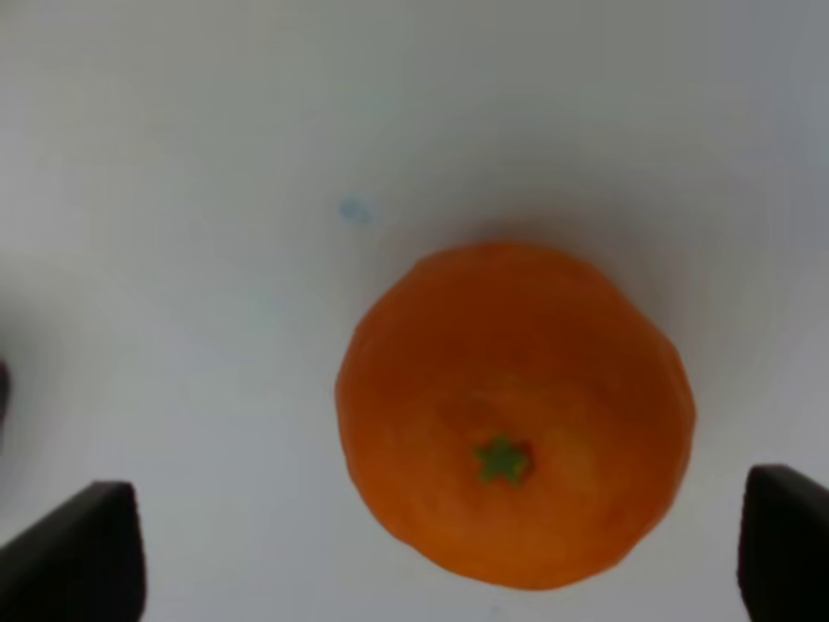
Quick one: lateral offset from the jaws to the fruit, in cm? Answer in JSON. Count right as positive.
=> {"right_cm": 1.4}
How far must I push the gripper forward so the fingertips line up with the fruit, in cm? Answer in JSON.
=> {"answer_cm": 2.4}
